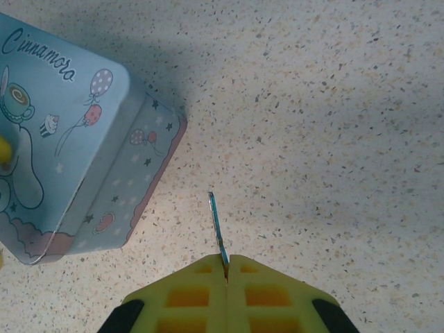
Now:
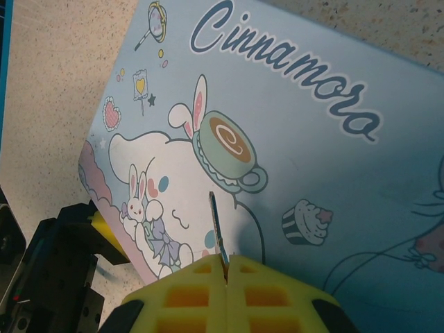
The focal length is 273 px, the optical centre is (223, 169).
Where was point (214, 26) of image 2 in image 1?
[13, 40]
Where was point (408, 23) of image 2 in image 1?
[148, 53]
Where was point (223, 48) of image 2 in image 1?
[17, 50]
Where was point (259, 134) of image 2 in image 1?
[32, 89]
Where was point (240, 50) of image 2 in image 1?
[25, 51]
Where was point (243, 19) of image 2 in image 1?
[27, 36]
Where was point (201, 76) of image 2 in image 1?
[6, 66]
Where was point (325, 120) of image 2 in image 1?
[57, 76]
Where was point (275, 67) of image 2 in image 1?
[39, 57]
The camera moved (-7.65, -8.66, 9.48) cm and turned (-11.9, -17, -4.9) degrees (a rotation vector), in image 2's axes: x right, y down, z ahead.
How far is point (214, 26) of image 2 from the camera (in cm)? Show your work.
Match in image 1: (13, 40)
Lens distortion: small
With the camera's turn undone = (13, 40) rotated by (11.9, 17, 4.9) degrees = (117, -23)
Disparity in x = 117 − 214 = -97 px
Pixels from centre = 117 − 223 = -106 px
Depth = (focal length × move right − pixels from centre × move ahead) ÷ disparity = (273 × (-7.65) − (-106) × 9.48) ÷ (-97) = (-2088.45 − (-1004.88)) ÷ (-97) = -1083.57 ÷ (-97) = 11.2 cm
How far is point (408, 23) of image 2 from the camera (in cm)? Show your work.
Match in image 1: (148, 53)
Lens distortion: small
With the camera's turn undone = (148, 53) rotated by (11.9, 17, 4.9) degrees = (241, -20)
Disparity in x = 241 − 408 = -167 px
Pixels from centre = 241 − 223 = 18 px
Depth = (focal length × move right − pixels from centre × move ahead) ÷ disparity = (273 × (-7.65) − 18 × 9.48) ÷ (-167) = (-2088.45 − 170.64) ÷ (-167) = -2259.09 ÷ (-167) = 13.5 cm
